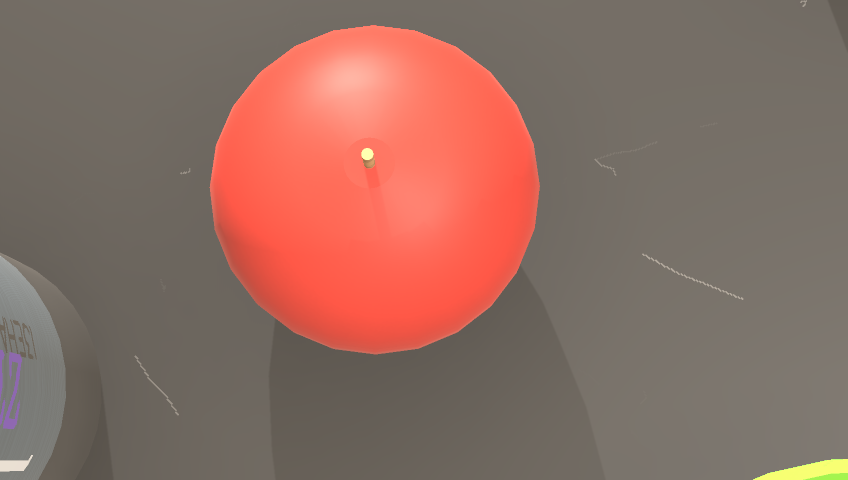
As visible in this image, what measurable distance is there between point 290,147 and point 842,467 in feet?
0.455

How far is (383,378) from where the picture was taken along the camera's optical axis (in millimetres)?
408

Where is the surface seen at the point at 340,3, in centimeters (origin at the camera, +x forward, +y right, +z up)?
(42.1, -2.2, 6.2)

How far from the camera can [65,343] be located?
0.376m

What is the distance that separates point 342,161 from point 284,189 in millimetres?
14

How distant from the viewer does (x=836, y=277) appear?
1.348 ft

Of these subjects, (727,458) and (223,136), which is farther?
(727,458)

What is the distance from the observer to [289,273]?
0.352m

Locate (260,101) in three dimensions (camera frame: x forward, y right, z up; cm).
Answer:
(35.8, -3.6, 3.1)

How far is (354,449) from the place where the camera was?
1.332ft

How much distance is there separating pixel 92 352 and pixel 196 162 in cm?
5.5

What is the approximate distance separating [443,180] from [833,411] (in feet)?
0.422

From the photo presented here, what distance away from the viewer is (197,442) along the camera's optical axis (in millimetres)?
407

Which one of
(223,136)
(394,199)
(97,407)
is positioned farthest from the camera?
(97,407)

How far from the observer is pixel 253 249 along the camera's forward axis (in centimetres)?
35.5

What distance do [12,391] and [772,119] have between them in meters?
0.205

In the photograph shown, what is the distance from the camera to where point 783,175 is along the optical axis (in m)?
0.415

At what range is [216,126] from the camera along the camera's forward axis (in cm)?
41.7

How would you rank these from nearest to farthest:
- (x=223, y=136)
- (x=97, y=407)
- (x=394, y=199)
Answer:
(x=394, y=199)
(x=223, y=136)
(x=97, y=407)

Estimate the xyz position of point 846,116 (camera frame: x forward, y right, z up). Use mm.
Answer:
(417, 109, 32)

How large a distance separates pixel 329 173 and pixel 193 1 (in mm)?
99

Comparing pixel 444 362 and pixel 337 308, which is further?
pixel 444 362
